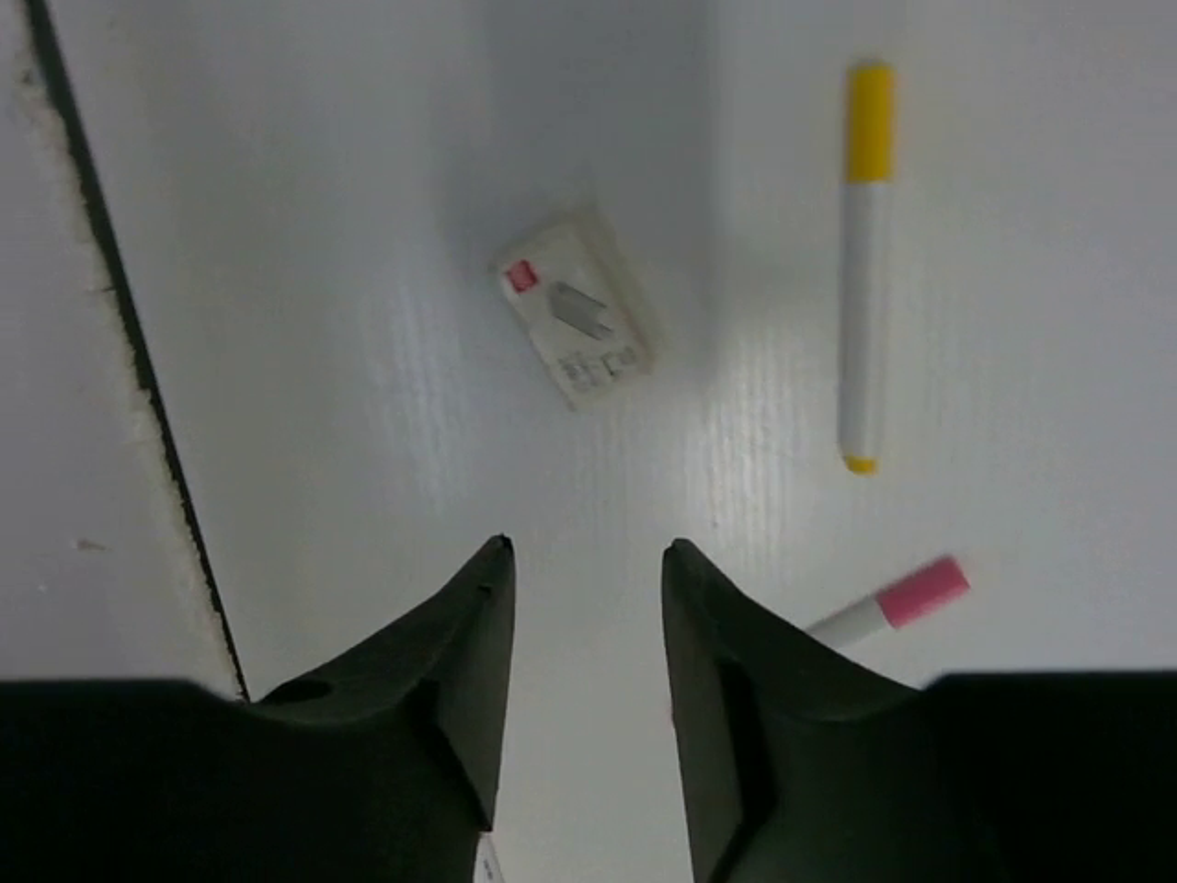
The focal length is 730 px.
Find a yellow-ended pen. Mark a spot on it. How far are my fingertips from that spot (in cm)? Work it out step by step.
Where the fingertips would meet: at (588, 556), depth ≈ 14.9 cm
Yellow-ended pen: at (872, 81), depth ≈ 20.2 cm
Ahead = object depth - fingertip depth = 20.2 - 14.9 = 5.3 cm
Right of the fingertips ≈ 7.9 cm
Down from the fingertips ≈ -12.6 cm
Distance = √(ahead² + right² + down²) = √(5.3² + 7.9² + (-12.6)²) = 15.8 cm
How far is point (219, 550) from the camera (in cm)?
28.2
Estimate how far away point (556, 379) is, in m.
0.23
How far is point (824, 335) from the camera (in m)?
0.23
